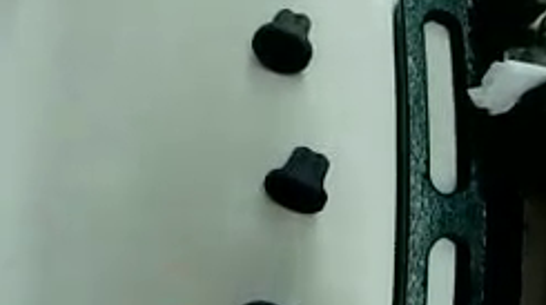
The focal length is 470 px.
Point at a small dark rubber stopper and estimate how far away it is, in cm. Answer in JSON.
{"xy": [297, 188], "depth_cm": 12.9}
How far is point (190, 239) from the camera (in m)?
0.140
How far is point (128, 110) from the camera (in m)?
0.151
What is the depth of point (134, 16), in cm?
16.0
